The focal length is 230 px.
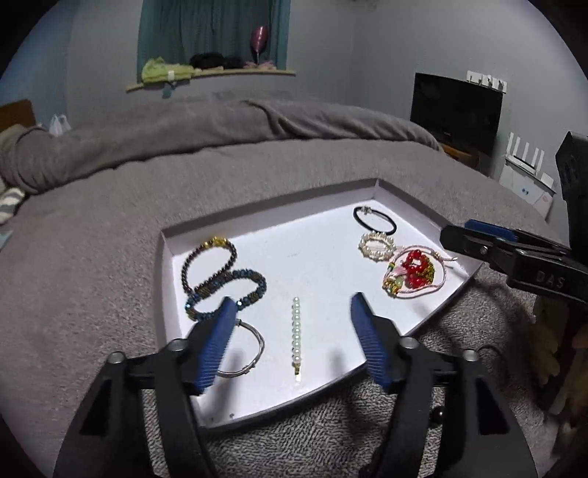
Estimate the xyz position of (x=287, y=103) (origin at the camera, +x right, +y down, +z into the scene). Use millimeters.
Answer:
(-20, -443, 620)

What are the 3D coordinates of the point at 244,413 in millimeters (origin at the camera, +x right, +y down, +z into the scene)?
(-31, 105, 108)

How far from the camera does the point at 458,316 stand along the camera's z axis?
6.19 inches

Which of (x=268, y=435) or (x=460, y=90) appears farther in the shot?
(x=460, y=90)

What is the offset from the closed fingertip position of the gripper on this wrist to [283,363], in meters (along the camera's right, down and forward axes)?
(-0.007, 0.047, 0.009)

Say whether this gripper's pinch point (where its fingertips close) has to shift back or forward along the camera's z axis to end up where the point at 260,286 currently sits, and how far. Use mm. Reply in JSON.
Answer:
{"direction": "forward", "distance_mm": 60}

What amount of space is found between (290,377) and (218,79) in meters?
2.252

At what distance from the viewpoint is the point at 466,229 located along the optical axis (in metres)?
0.124

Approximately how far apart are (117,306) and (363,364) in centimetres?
20.8

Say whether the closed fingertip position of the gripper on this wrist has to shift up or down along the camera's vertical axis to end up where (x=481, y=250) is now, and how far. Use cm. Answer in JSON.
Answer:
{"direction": "up", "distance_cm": 3.0}

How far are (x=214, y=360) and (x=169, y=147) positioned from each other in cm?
59.9

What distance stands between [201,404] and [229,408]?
0.019 metres

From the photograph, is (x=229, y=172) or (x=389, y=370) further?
(x=229, y=172)

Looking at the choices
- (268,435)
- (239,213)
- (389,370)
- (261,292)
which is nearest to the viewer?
(389,370)

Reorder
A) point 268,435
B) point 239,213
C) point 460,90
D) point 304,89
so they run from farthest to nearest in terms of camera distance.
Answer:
1. point 304,89
2. point 460,90
3. point 239,213
4. point 268,435

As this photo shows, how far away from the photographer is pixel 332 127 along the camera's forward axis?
2.102ft

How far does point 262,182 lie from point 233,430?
0.341m

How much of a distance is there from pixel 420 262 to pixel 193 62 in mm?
2370

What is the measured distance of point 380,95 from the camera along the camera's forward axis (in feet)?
5.511

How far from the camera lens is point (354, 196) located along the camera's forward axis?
0.298 m

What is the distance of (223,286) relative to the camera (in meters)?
0.191

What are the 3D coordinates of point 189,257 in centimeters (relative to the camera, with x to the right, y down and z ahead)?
(-10.6, 1.4, 21.3)

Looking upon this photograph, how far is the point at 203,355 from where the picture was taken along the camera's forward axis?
0.228ft

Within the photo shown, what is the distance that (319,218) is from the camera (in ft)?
0.900

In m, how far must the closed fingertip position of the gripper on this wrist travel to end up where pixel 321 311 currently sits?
0.053

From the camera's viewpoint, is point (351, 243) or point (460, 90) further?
point (460, 90)

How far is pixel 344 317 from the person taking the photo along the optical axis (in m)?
0.169
